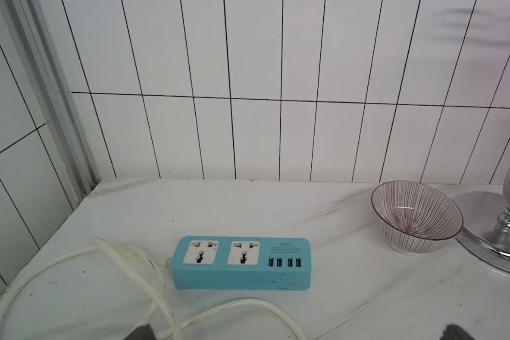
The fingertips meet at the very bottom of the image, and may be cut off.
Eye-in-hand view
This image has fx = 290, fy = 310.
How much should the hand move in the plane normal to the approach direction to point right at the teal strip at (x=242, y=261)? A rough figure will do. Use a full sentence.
Move the gripper 2 inches to the left and 6 inches down.
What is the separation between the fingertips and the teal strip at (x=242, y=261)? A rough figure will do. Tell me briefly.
Roughly 9 inches.
